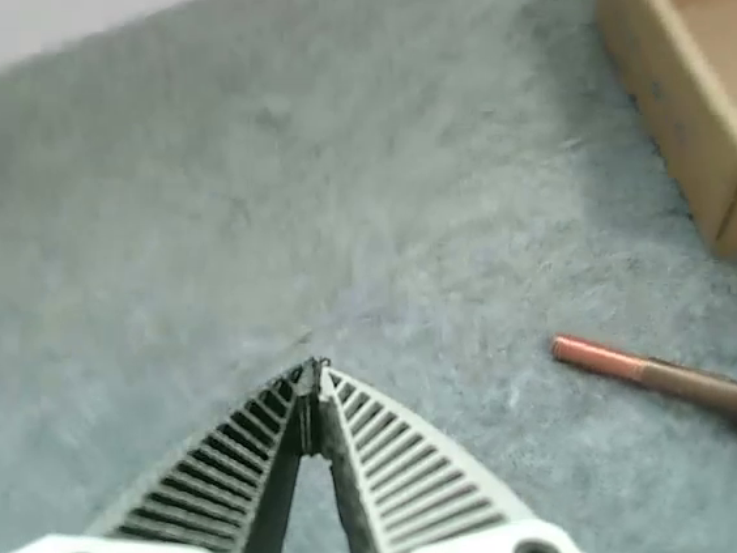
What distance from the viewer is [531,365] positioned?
0.690ft

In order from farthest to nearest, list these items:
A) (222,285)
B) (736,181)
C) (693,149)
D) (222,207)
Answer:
(222,207)
(222,285)
(693,149)
(736,181)

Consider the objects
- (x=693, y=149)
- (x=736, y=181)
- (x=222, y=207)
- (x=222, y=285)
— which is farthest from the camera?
(x=222, y=207)

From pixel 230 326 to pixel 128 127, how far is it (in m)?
0.19

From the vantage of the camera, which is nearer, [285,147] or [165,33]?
[285,147]

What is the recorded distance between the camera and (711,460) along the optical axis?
178 millimetres

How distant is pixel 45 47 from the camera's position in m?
0.47

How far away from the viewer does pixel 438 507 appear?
0.09 meters

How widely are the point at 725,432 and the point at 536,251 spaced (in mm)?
89

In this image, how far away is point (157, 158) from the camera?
1.142 ft

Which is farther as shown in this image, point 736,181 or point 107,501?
point 107,501

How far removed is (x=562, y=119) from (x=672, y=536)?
17.4 cm

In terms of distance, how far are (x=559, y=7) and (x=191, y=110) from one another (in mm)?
218

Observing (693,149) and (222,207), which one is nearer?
(693,149)

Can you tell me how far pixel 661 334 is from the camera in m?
0.20

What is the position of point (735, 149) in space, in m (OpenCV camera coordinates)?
(0.107, -0.037, 0.175)

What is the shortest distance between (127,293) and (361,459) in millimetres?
233

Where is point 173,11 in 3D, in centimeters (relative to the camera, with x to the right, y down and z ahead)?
(-14.5, -19.7, 43.9)

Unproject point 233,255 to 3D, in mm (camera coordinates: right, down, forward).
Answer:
(-66, -10, 286)

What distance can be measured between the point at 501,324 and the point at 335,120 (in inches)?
6.05

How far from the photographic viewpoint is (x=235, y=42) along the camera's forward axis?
0.39m

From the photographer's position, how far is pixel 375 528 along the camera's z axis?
8.3 cm

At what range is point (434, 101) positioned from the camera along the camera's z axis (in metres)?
0.30
